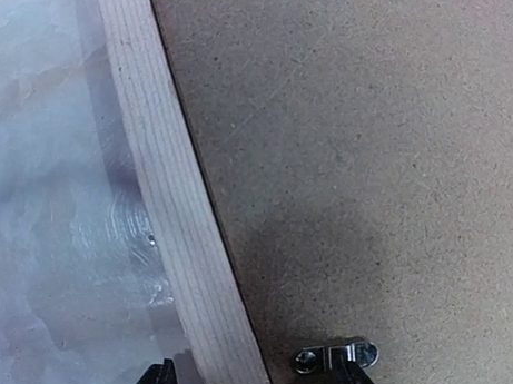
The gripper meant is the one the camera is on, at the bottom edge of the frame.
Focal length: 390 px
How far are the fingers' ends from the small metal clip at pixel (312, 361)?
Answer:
0.7 inches
